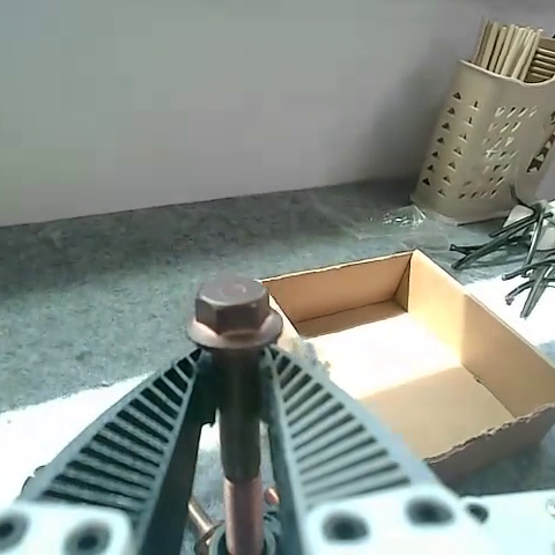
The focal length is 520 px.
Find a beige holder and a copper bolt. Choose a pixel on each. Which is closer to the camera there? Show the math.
Beige holder: pixel (498, 128), depth ≈ 59.8 cm
Copper bolt: pixel (234, 318), depth ≈ 10.9 cm
Comparison: 10.9 < 59.8
Closer: copper bolt
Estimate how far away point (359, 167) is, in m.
0.705
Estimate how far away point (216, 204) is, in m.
0.624
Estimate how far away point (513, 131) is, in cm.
61.0
